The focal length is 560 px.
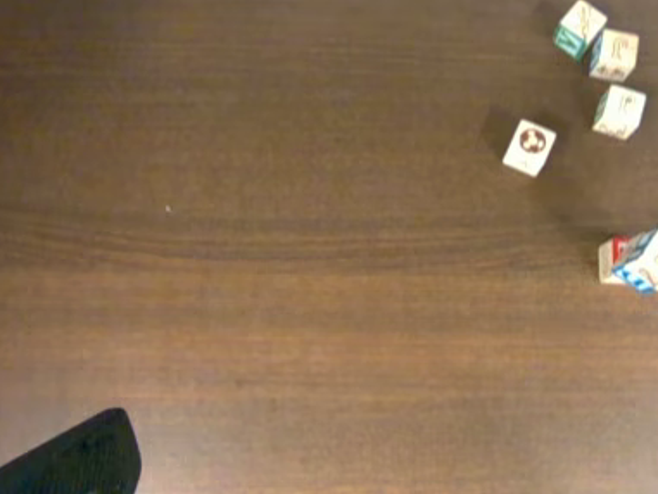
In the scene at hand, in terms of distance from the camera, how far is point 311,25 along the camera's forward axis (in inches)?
19.90

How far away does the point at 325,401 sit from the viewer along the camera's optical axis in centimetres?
43.7

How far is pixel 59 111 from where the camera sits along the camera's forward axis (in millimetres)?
518

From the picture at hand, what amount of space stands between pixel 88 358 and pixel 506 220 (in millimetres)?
348

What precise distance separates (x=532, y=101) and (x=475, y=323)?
199mm

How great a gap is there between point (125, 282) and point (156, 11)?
0.245 metres

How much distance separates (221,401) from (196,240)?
5.09 inches

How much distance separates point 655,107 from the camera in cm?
44.7

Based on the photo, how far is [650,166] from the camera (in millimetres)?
438

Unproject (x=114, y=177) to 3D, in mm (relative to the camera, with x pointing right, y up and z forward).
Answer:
(-175, 59, 498)

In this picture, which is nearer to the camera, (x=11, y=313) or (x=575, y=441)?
(x=575, y=441)

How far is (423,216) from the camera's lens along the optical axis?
45.6 centimetres

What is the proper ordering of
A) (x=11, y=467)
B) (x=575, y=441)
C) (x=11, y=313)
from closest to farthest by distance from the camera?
(x=11, y=467), (x=575, y=441), (x=11, y=313)

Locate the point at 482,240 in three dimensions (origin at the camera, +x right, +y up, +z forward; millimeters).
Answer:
(126, 5, 445)

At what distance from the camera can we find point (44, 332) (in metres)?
0.478

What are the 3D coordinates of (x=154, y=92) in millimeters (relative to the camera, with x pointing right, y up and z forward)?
(-148, 134, 511)

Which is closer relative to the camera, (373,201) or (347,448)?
(347,448)

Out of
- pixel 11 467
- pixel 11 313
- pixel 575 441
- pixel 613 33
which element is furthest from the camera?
pixel 11 313

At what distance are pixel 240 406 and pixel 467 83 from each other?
32.4cm

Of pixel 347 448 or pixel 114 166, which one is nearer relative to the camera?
pixel 347 448

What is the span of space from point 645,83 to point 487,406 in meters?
0.310

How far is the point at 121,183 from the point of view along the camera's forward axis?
0.496 metres

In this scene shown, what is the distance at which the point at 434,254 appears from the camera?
0.448m
